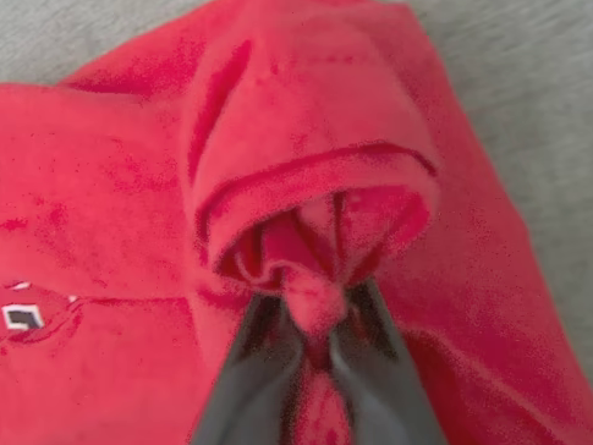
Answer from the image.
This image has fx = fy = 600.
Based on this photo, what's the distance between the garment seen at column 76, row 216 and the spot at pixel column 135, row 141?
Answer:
34 millimetres
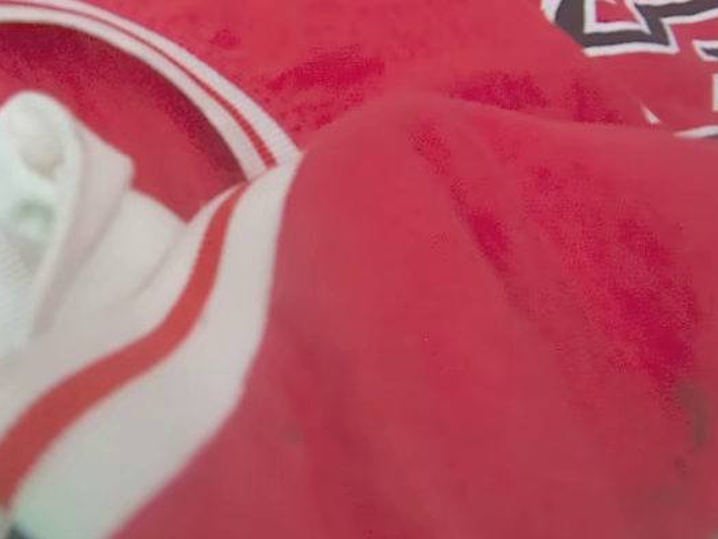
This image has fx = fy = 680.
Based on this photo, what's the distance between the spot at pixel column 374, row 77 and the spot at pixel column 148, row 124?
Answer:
42 millimetres
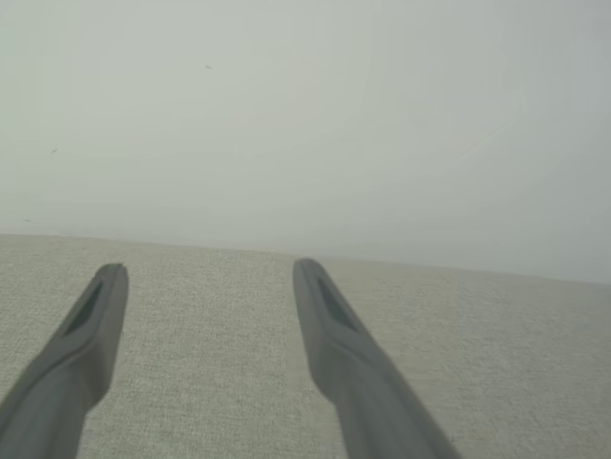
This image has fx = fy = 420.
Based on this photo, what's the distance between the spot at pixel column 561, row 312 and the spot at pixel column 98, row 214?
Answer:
567 millimetres
